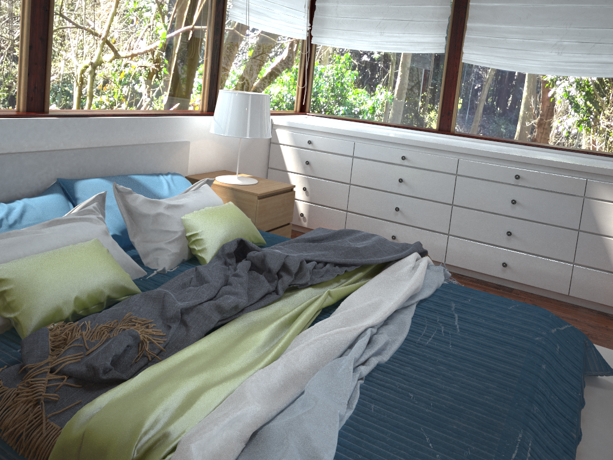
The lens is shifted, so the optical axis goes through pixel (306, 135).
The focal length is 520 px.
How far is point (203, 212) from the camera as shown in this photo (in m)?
2.61

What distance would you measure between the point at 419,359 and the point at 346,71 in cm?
323

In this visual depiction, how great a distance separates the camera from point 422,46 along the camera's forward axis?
169 inches

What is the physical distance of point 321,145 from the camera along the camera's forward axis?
4.08 meters

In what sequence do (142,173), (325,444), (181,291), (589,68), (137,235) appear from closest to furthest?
(325,444) < (181,291) < (137,235) < (142,173) < (589,68)

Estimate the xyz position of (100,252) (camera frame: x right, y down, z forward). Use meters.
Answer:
(-0.79, 0.45, 2.01)

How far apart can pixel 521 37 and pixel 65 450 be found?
3761 mm

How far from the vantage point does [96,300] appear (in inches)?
73.1

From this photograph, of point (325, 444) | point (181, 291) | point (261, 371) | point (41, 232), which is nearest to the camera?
point (325, 444)

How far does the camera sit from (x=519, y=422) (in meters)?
1.51

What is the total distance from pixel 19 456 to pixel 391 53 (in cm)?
384

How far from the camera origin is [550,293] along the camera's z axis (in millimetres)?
3336

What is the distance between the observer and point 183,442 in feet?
3.67

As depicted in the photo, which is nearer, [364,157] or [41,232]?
[41,232]

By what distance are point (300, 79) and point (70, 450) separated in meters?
3.91

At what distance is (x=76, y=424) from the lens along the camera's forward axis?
1.23m

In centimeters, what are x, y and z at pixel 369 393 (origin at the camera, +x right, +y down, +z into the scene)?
(19, 78, 157)

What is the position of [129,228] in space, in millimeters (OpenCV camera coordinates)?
(-820, 433, 2423)

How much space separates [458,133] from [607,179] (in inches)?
50.0

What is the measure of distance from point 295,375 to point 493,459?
1.86 ft

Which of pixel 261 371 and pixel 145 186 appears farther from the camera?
pixel 145 186

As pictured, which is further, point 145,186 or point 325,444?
point 145,186

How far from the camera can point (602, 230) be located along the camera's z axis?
3152mm
